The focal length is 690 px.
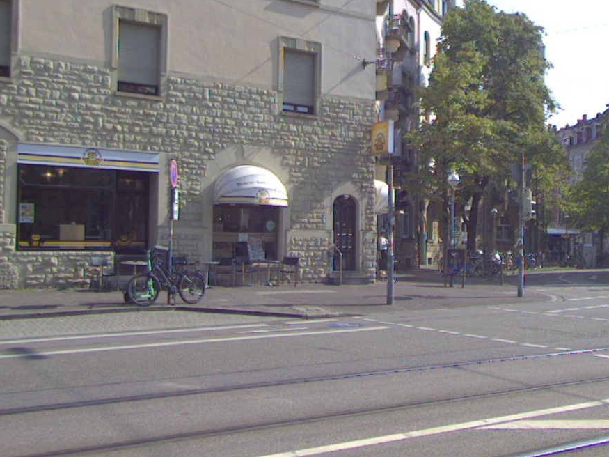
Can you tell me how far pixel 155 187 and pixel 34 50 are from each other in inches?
177

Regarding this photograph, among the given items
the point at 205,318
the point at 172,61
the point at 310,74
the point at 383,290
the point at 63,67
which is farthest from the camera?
the point at 310,74

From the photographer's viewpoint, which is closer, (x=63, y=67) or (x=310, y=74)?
(x=63, y=67)

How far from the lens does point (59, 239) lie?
18.2m

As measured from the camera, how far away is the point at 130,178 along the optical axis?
24.5m

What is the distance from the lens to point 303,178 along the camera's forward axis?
2164 centimetres

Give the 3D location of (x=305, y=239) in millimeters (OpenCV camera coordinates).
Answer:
(73, 328, 21595)

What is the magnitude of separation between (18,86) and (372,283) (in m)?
11.0

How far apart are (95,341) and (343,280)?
38.0 feet

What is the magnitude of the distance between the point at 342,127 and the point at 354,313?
897 cm

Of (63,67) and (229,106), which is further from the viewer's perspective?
(229,106)

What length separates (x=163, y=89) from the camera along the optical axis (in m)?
19.5

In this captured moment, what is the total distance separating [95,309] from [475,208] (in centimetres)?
3784

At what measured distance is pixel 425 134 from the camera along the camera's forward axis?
28066 millimetres

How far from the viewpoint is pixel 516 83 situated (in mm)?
36692

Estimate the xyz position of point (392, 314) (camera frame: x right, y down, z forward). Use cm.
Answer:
(187, 174, 1432)

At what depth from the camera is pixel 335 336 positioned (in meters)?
10.6

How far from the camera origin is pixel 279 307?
48.9 feet

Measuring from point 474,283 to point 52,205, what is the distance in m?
14.2

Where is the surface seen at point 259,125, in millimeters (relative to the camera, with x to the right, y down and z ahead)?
(-1358, -3000, 20891)

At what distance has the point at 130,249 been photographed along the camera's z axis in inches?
780

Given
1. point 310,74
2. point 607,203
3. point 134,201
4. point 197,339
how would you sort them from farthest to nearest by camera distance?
point 607,203
point 134,201
point 310,74
point 197,339
